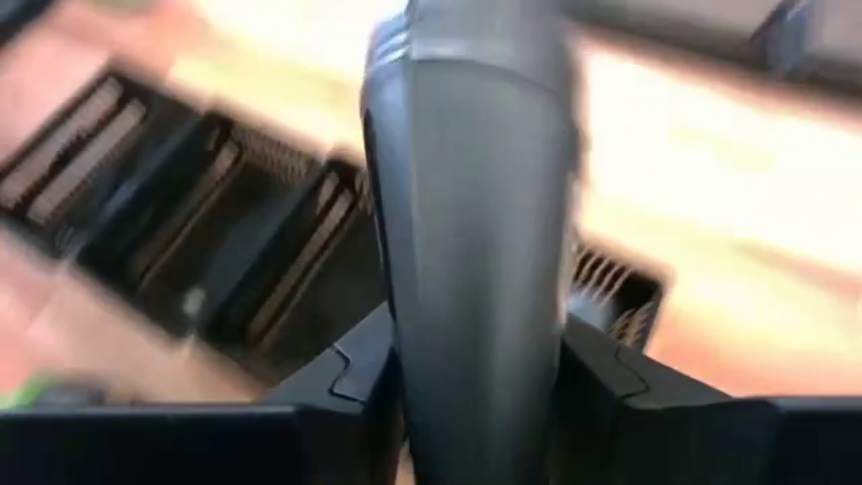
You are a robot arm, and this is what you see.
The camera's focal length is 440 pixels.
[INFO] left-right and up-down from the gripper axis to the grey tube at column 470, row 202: Left 0.5 centimeters and up 4.0 centimeters
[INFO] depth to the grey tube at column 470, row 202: 5.8 centimeters
